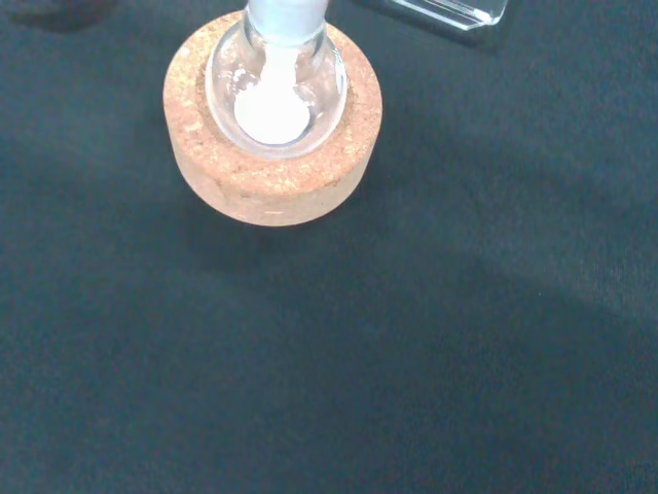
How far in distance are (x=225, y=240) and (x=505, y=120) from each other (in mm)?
132

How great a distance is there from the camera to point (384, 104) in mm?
269

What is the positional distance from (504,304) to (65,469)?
0.164 metres

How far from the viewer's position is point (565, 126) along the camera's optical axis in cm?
27.8

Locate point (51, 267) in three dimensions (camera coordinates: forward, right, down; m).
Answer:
(0.223, -0.099, 0.007)

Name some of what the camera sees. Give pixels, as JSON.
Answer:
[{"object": "cork ring", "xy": [268, 178]}]

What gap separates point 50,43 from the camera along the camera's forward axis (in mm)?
256

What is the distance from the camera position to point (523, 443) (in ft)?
0.736

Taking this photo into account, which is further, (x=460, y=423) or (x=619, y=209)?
(x=619, y=209)

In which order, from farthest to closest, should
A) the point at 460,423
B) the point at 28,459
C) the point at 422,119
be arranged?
the point at 422,119 > the point at 460,423 > the point at 28,459

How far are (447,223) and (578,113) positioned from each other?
8.5 cm

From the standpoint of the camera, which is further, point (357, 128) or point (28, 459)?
point (357, 128)

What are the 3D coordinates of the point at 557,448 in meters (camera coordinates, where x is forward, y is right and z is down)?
(0.225, 0.080, 0.071)

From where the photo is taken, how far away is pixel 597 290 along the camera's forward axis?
250mm

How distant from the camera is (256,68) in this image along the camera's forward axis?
0.211 metres

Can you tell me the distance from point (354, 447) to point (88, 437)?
0.087 metres

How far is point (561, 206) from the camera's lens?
262 mm

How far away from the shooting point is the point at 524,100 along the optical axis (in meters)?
0.280
